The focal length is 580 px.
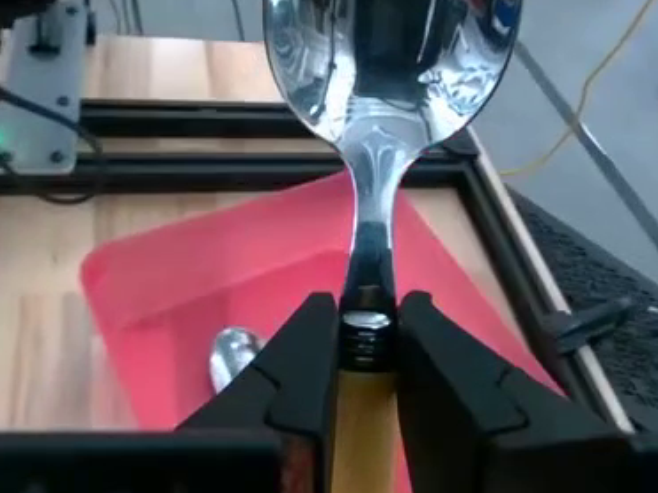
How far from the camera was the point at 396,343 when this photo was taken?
9.6 centimetres

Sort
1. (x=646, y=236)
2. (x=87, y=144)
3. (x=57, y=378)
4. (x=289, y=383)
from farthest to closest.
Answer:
(x=646, y=236)
(x=87, y=144)
(x=57, y=378)
(x=289, y=383)

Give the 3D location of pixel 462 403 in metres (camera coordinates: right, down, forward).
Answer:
(0.015, 0.018, 0.067)

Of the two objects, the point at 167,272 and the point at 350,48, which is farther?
the point at 167,272

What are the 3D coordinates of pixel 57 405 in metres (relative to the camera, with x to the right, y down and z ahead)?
(-0.139, 0.081, 0.290)

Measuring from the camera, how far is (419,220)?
1.187ft

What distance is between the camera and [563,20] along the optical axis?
2.314m

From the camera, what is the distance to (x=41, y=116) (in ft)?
1.180

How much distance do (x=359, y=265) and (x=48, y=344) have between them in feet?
0.858

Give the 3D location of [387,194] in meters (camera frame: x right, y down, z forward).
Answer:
(0.011, -0.010, 0.107)

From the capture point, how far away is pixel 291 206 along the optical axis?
13.37 inches

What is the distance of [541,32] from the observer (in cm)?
221.6

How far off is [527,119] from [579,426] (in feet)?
6.376

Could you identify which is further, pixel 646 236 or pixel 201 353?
pixel 646 236

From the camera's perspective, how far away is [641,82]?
7.071 feet

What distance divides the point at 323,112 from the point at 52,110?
315 millimetres

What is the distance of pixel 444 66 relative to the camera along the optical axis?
11.5cm

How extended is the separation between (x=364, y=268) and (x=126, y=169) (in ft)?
0.978

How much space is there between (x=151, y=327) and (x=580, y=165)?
5.662ft

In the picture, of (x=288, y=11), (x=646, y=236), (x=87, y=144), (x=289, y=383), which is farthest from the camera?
(x=646, y=236)

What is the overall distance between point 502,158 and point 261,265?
1.481 meters

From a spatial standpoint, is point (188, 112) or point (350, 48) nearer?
point (350, 48)

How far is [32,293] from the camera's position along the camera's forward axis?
0.320 meters
